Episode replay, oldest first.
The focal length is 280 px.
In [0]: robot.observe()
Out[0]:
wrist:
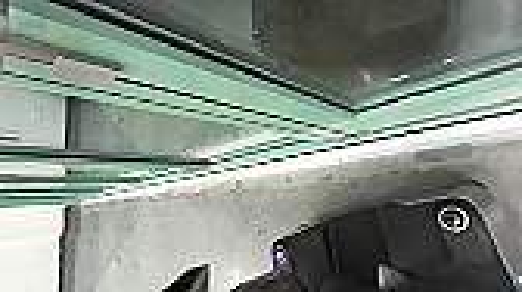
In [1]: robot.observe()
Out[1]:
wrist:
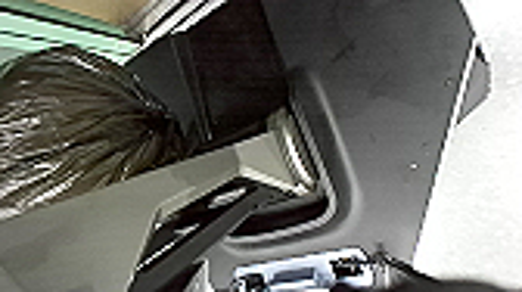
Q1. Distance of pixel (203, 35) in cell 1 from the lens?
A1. 0.505 meters.

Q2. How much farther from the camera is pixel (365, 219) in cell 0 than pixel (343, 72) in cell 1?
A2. 0.452 meters.

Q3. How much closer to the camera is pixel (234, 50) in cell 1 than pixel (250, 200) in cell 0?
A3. 1.033 meters.

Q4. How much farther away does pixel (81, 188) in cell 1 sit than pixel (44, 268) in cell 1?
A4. 0.158 meters.

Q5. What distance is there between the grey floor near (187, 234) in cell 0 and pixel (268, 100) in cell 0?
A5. 1.555 meters.

